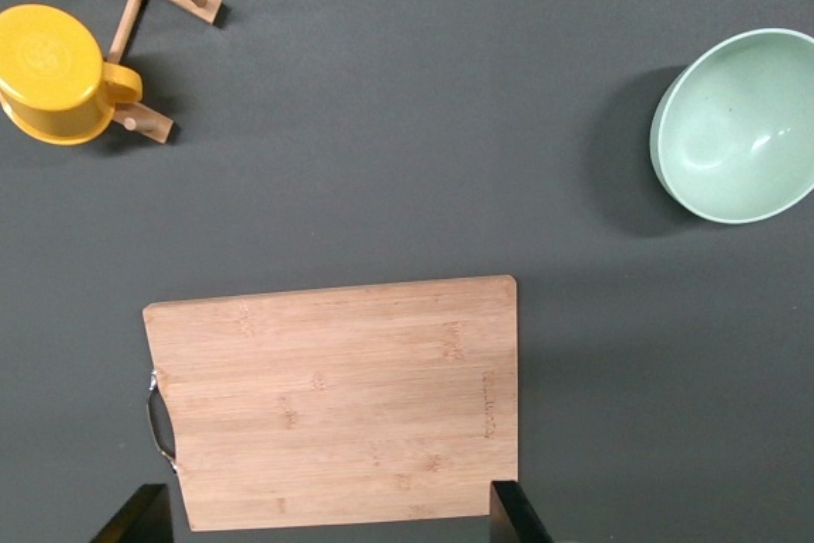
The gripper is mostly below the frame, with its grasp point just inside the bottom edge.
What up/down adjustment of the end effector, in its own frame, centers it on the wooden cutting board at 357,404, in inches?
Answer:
down by 2.1 in
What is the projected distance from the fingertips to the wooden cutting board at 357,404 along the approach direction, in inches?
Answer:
13.4 in
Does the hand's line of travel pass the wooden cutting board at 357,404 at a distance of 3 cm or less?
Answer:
no
